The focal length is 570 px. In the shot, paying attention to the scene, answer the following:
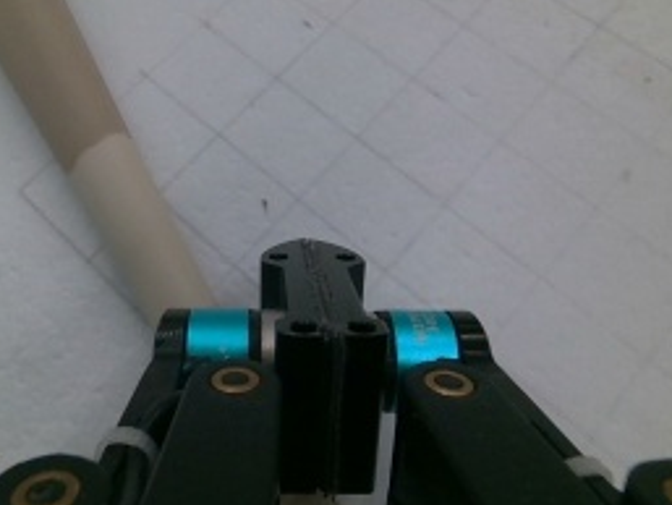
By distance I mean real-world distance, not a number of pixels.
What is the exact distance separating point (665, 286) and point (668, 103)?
0.042 m

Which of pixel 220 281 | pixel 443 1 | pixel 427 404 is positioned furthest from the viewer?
pixel 443 1

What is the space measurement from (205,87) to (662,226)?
101 mm

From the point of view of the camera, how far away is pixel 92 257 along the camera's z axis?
11.3 centimetres

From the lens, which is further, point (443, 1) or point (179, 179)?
point (443, 1)

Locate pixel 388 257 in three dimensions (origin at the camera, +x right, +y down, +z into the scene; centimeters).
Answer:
(1.0, 0.1, 11.8)

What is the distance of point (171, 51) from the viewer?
0.431 feet

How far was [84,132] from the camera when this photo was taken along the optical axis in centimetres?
11.7

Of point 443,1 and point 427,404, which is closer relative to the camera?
point 427,404

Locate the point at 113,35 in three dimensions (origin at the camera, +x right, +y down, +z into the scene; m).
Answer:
(-0.054, -0.053, 0.132)

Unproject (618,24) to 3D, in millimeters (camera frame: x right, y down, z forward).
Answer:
(64, -52, 141)

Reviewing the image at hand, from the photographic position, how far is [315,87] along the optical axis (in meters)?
0.130

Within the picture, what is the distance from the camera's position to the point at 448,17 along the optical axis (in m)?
0.139

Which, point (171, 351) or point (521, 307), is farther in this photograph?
point (521, 307)

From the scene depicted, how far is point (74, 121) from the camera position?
117mm

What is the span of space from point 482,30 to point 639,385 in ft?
0.274

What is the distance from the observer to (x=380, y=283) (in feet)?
0.382

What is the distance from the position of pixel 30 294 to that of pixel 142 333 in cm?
2.6

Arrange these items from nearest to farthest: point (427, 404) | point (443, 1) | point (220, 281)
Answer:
point (427, 404), point (220, 281), point (443, 1)

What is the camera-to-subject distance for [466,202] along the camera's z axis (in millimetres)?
124

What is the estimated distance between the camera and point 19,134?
12.1 centimetres

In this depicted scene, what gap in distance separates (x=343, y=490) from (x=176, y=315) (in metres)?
0.035

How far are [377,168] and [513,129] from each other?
3.1 cm
